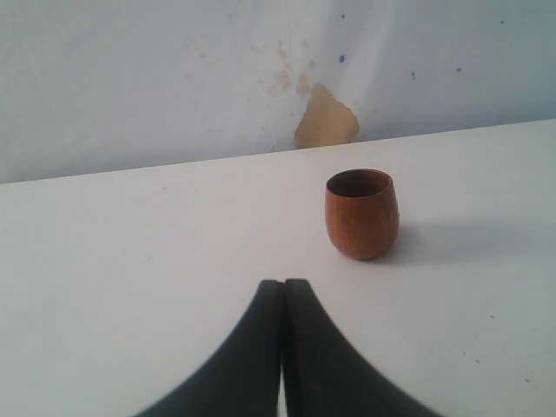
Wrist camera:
Prompt: Is the wooden cup narrower than a width of 7 inches? Answer yes or no.
Response: Yes

Prompt: To place the wooden cup at the horizontal centre of the image, should we move it left or right?
Response: Left

